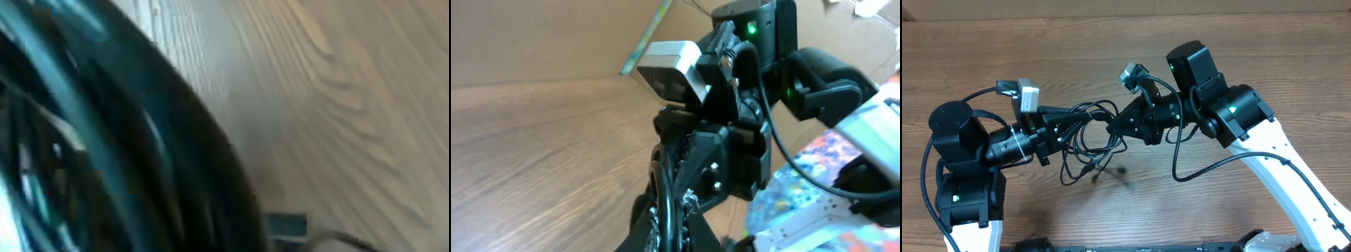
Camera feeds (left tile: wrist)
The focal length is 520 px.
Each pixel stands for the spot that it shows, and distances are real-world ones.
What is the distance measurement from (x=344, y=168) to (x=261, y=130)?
100mm

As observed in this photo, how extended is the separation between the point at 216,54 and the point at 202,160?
0.532 meters

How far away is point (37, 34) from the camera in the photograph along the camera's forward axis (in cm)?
7.2

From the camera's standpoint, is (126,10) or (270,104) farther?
(126,10)

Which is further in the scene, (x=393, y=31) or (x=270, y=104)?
(x=270, y=104)

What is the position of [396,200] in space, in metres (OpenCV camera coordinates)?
(0.137, 0.058, 0.419)

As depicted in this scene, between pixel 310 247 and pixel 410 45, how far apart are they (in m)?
0.198

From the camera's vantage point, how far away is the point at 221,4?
0.628m

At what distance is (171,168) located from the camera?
75 millimetres

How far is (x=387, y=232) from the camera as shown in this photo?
1.361 feet

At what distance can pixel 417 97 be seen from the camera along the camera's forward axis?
1.439ft

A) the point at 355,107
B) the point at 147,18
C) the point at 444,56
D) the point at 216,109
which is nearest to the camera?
the point at 444,56

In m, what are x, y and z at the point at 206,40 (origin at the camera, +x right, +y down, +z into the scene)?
(-0.021, -0.103, 0.619)

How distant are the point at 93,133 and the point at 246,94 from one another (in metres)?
0.480

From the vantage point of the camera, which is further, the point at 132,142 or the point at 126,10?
the point at 126,10

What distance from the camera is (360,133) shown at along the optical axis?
458 millimetres

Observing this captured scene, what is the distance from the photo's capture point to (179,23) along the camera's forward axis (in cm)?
65.9

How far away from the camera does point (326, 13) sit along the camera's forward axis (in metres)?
0.527

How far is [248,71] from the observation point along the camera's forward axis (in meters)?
0.560

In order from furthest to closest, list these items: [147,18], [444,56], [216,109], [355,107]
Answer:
[147,18] > [216,109] > [355,107] > [444,56]

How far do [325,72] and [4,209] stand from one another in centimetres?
30.6

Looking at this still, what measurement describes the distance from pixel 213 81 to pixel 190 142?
515 millimetres

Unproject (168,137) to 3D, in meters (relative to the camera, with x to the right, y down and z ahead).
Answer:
(-0.008, 0.002, 0.072)
